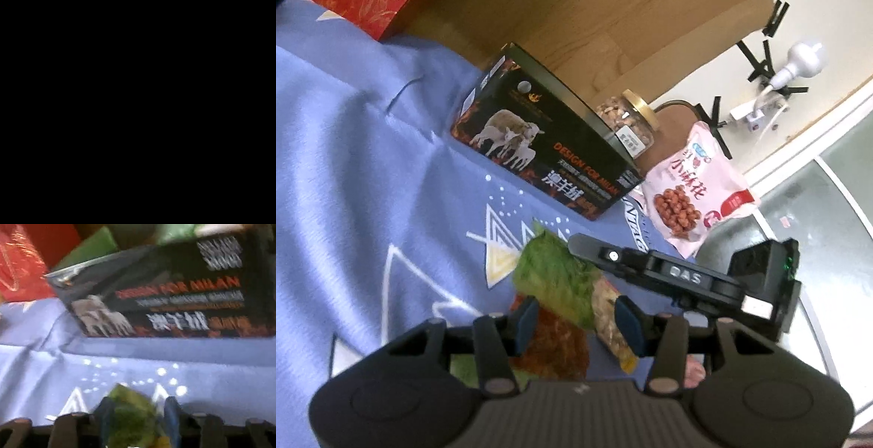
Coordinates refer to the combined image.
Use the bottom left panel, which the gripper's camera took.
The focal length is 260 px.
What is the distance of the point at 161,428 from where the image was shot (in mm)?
134

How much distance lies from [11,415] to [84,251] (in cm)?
19.4

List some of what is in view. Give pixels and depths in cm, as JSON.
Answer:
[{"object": "green packet", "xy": [131, 425], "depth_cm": 13.5}, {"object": "red box", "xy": [27, 242], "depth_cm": 36.4}]

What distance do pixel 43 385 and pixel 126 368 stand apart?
9.6 centimetres

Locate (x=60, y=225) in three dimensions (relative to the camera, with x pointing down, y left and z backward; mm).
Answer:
(-187, 129, -402)

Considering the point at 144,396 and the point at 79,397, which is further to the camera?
the point at 79,397

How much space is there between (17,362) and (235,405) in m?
0.264

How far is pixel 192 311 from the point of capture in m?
0.185

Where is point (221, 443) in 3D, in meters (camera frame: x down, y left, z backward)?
(0.033, -0.026, -0.073)

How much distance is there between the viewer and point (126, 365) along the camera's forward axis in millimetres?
211

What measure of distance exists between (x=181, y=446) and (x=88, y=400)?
130 millimetres

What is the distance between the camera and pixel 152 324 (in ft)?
0.711

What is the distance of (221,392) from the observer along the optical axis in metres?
0.153

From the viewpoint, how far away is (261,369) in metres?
0.149

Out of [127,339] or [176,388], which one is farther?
[127,339]

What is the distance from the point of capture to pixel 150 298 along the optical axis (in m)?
0.196

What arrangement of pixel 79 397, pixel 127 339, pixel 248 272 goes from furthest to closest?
1. pixel 127 339
2. pixel 79 397
3. pixel 248 272

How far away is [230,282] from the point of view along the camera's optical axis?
0.154 metres
